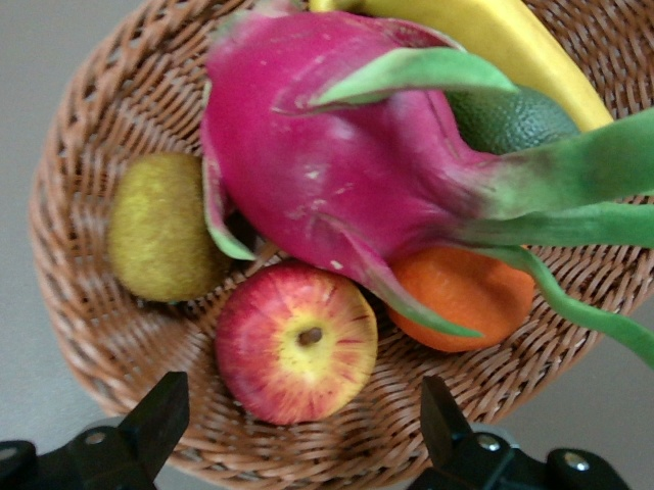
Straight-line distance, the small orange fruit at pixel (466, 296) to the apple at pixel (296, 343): 74 mm.
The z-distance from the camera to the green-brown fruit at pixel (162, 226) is 162 mm.
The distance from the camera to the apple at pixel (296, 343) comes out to 162 mm.
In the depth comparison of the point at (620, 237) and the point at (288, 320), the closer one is the point at (620, 237).
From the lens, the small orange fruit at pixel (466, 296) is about 169 mm away.
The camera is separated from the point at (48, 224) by 162 mm.
